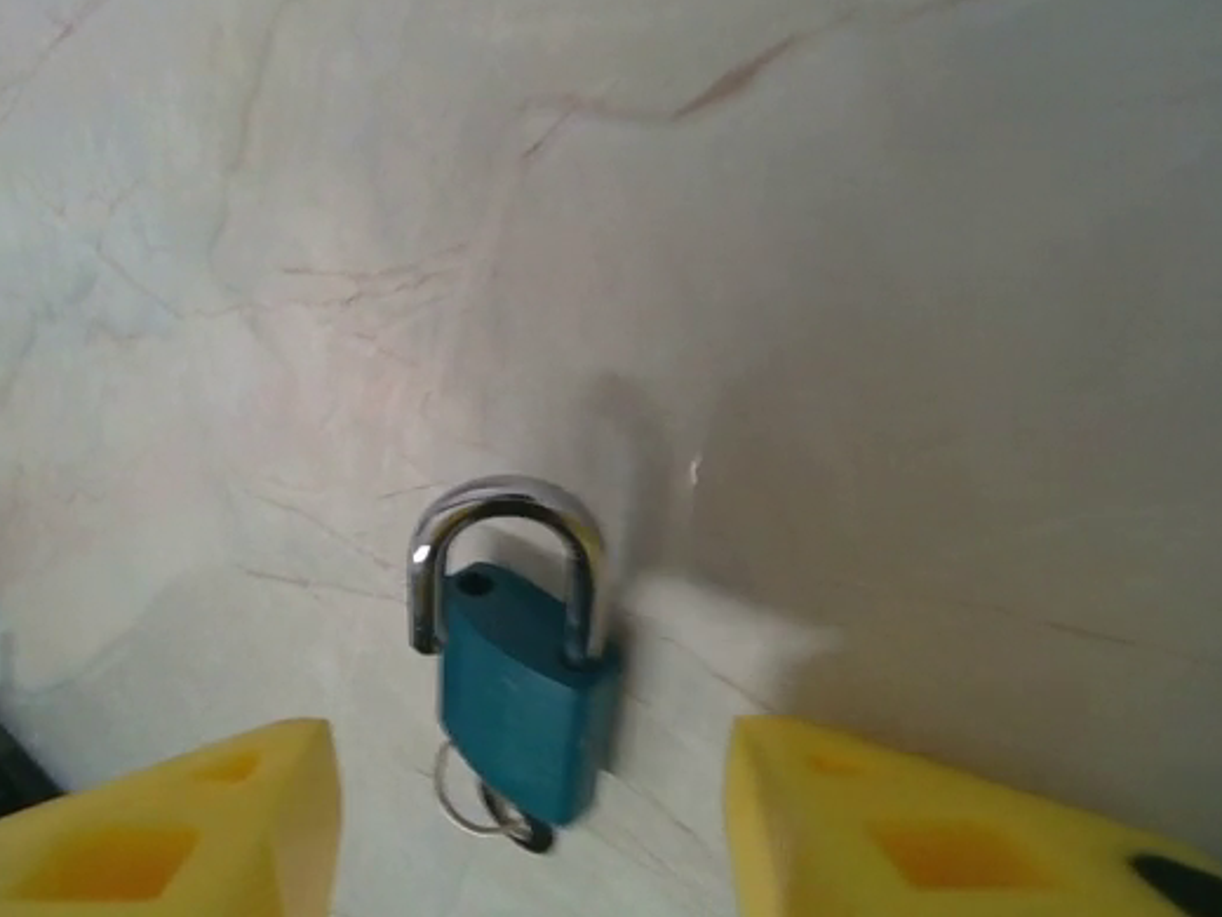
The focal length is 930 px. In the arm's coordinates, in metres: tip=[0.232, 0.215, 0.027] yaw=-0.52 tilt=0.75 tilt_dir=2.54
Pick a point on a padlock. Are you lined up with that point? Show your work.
Padlock: pixel (525, 685)
Spot straight below the gripper: (620, 690)
Offset right in the picture: about -0.011 m
Offset up in the picture: about -0.001 m
Picture right, in the arm's axes = (cos(yaw), sin(yaw)) = (cos(-0.52), sin(-0.52)) = (0.868, -0.497)
Picture up, in the arm's axes = (-sin(yaw), cos(yaw)) = (0.497, 0.868)
Move = offset right * picture right + offset up * picture up = -0.011 * (0.868, -0.497) + (-0.001) * (0.497, 0.868) = (-0.010, 0.005) m
New position = tip + move = (0.232, 0.215) + (-0.010, 0.005) = (0.222, 0.220) m
Length of the move = sqrt((-0.010)^2 + 0.005^2) = 0.011 m
Lined up (within 0.02 m)? 0.011 < 0.02, so yes
